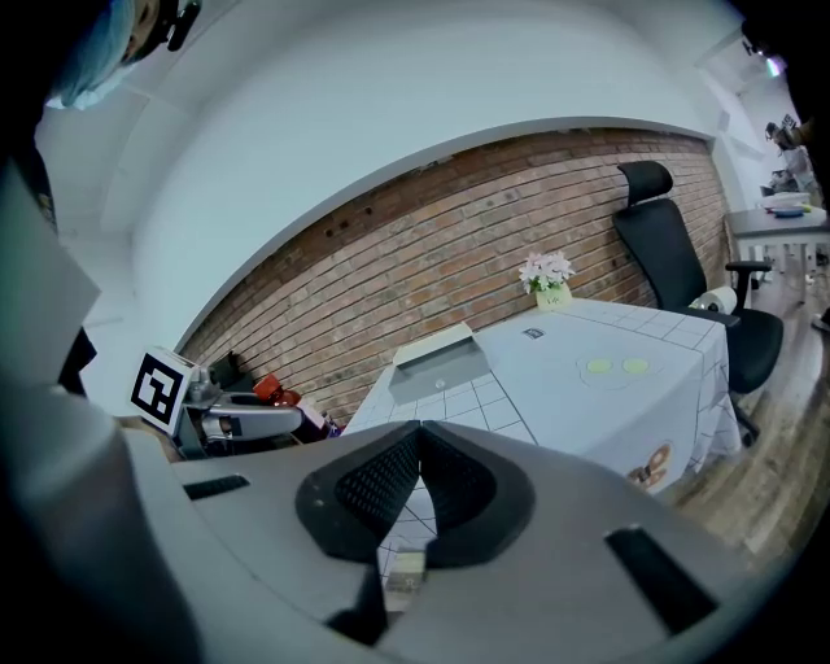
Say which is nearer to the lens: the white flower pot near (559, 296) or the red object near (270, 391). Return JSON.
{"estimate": "red object"}
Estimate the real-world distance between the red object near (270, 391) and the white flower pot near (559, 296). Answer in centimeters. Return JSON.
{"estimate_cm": 77.2}
